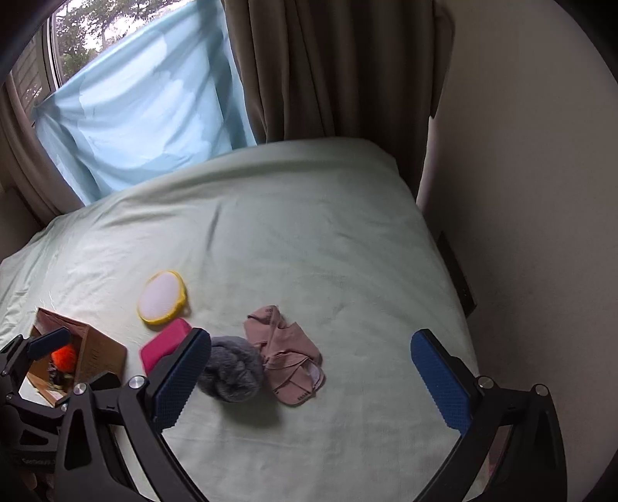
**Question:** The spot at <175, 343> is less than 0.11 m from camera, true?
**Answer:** No.

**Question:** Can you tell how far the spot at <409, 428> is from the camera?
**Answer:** 19.4 cm, roughly.

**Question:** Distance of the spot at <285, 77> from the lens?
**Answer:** Its depth is about 41.4 cm.

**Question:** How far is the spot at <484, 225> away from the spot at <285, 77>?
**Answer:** I get 53.8 cm.

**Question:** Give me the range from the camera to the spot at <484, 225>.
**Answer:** Estimated at 38.2 cm.

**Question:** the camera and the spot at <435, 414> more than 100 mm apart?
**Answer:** Yes.

